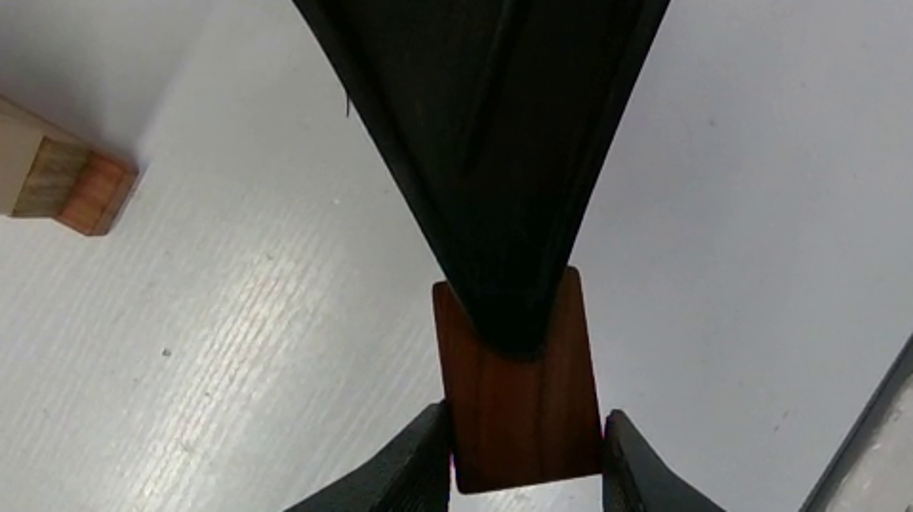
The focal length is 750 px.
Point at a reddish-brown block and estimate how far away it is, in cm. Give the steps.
Pixel: (527, 415)
Edge pixels: (444, 390), (591, 369)
Size in the image = √((591 - 444)² + (390 - 369)²) = 148 px
Physical size ≈ 2.9 cm
Distance from the camera = focal length × physical size / size in the image = 750 × 2.9 / 148 = 14.7 cm
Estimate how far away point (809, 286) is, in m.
0.339
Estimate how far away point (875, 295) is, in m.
0.344
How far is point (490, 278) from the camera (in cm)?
14.0
